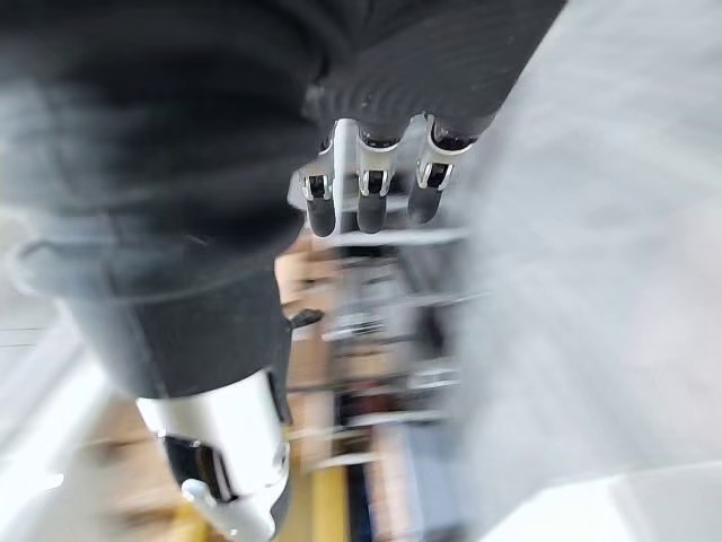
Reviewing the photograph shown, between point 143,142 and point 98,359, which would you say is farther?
point 98,359

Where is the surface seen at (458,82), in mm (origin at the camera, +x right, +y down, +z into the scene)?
(22, -40, 68)

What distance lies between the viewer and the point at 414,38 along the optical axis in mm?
55

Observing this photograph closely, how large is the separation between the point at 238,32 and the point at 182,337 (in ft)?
0.16

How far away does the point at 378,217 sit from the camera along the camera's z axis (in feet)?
0.64

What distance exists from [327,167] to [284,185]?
8.7 cm

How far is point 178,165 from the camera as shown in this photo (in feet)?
0.15

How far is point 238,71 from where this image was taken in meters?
0.04

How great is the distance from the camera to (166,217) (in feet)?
0.16

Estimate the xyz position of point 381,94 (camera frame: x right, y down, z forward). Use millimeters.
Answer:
(6, -37, 65)

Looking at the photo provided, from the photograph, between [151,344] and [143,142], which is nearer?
[143,142]

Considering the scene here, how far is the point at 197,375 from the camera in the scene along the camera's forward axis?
2.66 inches

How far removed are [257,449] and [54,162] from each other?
67mm

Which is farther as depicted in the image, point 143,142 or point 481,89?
point 481,89

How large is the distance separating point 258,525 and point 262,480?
0.049 ft

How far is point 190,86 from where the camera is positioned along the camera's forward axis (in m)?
0.04

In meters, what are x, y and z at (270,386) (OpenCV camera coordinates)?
(-0.018, 0.023, 0.075)

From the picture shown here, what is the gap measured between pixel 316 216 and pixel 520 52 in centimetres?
10.7

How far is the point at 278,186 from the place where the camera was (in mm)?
56

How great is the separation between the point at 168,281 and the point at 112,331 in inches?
0.62

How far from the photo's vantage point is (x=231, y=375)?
6.9 centimetres
